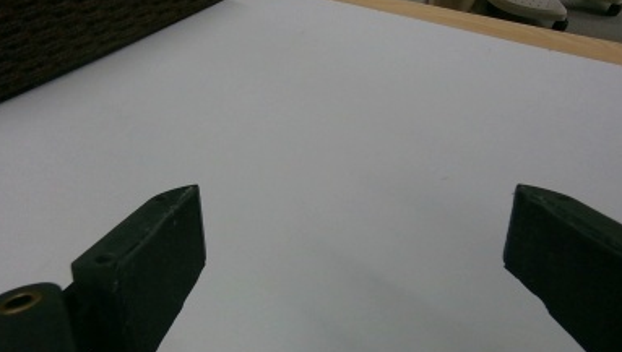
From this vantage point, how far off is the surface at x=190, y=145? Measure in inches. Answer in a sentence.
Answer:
Seen from the camera, the surface at x=190, y=145 lies at a depth of 12in.
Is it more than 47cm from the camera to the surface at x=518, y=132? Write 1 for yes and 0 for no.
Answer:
0
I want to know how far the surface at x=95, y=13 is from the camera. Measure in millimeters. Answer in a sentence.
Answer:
From the lens, the surface at x=95, y=13 is about 389mm away.
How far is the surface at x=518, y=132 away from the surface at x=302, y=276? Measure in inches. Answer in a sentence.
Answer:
A straight line from the surface at x=518, y=132 to the surface at x=302, y=276 would be 8in long.
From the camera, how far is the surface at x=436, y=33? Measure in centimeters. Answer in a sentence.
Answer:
Relative to the camera, the surface at x=436, y=33 sits at a depth of 39cm.
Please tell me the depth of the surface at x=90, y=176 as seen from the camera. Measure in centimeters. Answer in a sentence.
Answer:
Along the camera's viewing axis, the surface at x=90, y=176 is 28cm out.
